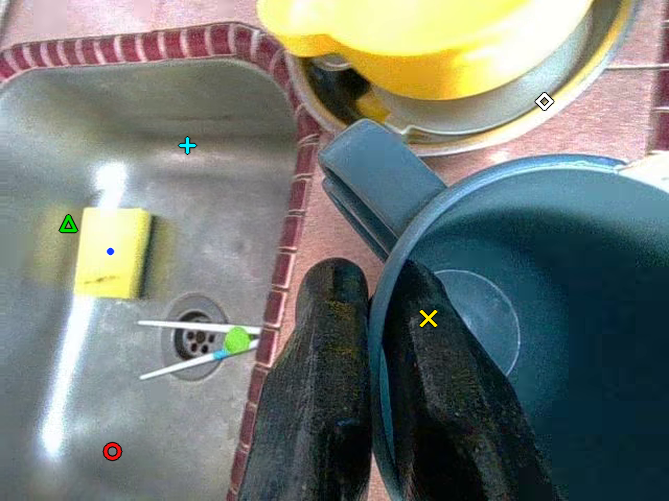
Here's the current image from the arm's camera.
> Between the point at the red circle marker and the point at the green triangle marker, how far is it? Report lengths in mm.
237
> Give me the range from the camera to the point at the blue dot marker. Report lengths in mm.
437
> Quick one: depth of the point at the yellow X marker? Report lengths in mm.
72
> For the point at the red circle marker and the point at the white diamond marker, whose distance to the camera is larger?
point at the red circle marker
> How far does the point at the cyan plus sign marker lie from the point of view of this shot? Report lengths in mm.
423
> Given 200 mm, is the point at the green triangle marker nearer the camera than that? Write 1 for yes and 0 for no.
0
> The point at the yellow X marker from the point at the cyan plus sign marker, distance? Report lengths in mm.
406
